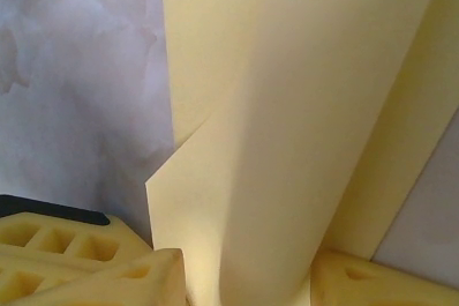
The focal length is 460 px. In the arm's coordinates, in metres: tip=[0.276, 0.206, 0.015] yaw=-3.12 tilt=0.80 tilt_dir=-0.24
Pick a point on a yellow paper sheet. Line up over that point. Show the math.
Yellow paper sheet: pixel (247, 194)
Spot straight below the gripper: (252, 272)
Offset right in the image ≈ -0.002 m
Offset up in the image ≈ 0.017 m
Image right, in the arm's axes = (cos(yaw), sin(yaw)) = (cos(-3.12), sin(-3.12)) = (-1.000, -0.022)
Image up, in the arm's axes = (-sin(yaw), cos(yaw)) = (0.022, -1.000)
Move = offset right × image right + offset up × image up = -0.002 × (-1.000, -0.022) + 0.017 × (0.022, -1.000) = (0.002, -0.017) m
New position = tip + move = (0.276, 0.206) + (0.002, -0.017) = (0.278, 0.189) m
Distance to move = √(0.002² + (-0.017)²) = 0.017 m
Lined up already (within 0.02 m)? 0.017 < 0.02, so yes
